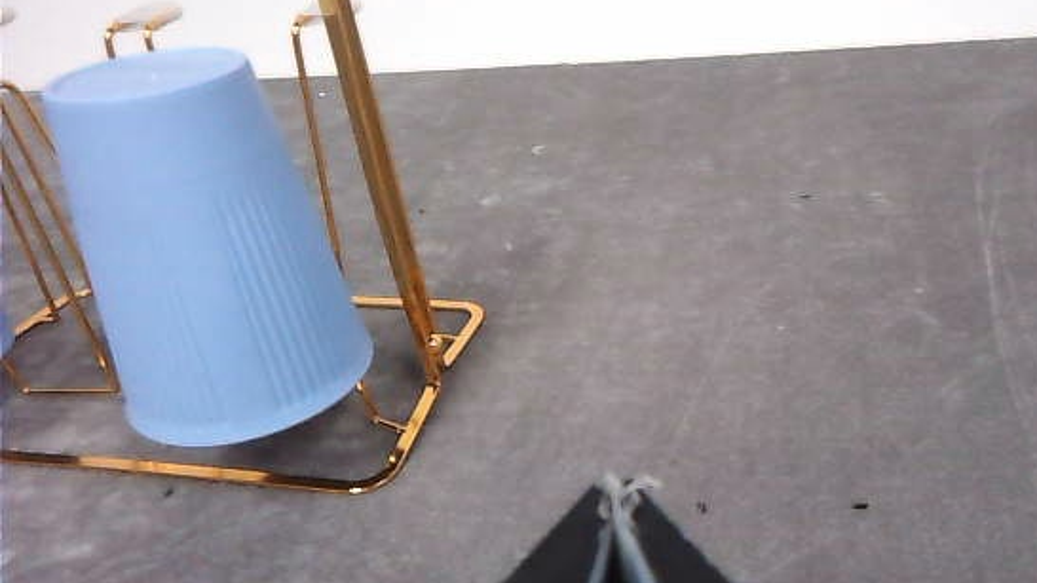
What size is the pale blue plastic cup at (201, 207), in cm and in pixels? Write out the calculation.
Real span ≈ 11.9 cm
Edge pixels: (158, 52), (264, 433)
Span in the image = √((264 − 158)² + (433 − 52)²) = 395 px
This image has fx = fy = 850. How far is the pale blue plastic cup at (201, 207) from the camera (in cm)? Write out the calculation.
Depth = focal length × real span / span in the image = 850 × 11.9 / 395 = 25.6 cm
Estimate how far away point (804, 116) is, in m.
0.584
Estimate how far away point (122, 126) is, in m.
0.228
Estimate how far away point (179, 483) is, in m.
0.320
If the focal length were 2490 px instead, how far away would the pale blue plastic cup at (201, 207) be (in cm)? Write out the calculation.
Depth = focal length × real span / span in the image = 2490 × 11.9 / 395 = 75.0 cm
